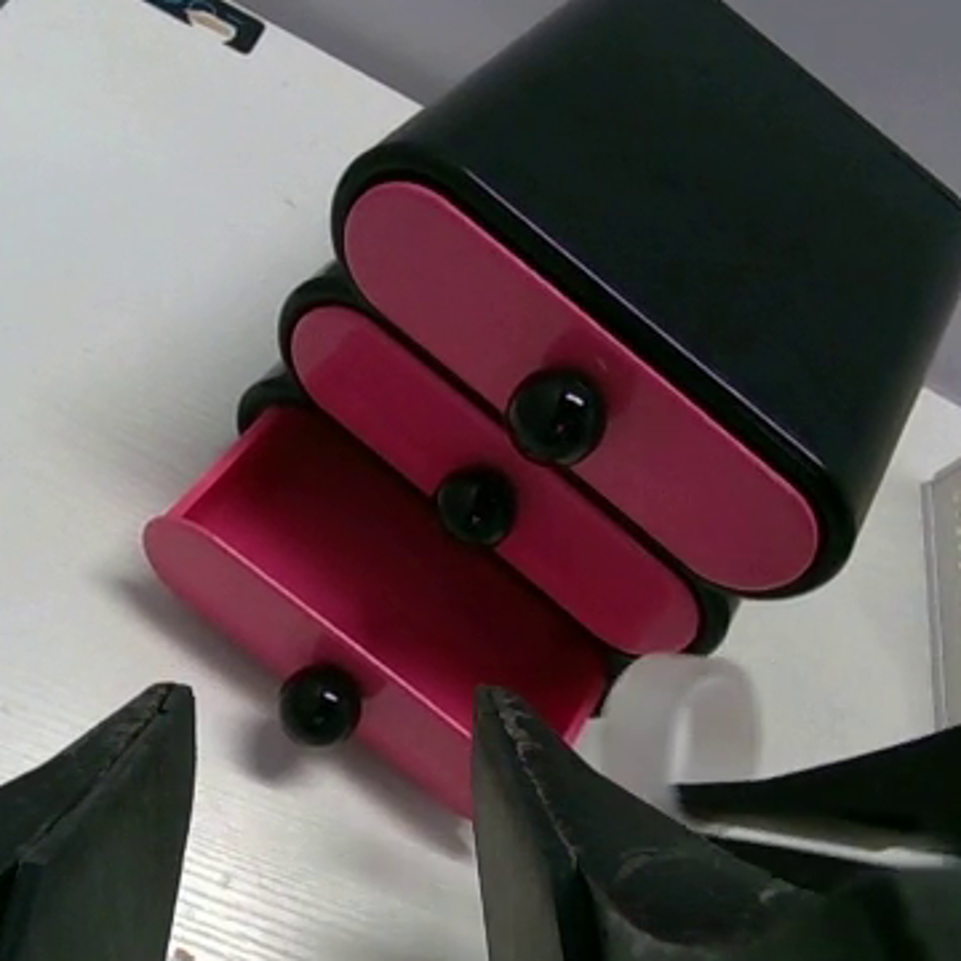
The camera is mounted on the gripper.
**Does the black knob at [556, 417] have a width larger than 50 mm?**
no

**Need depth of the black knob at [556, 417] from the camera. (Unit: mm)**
around 312 mm

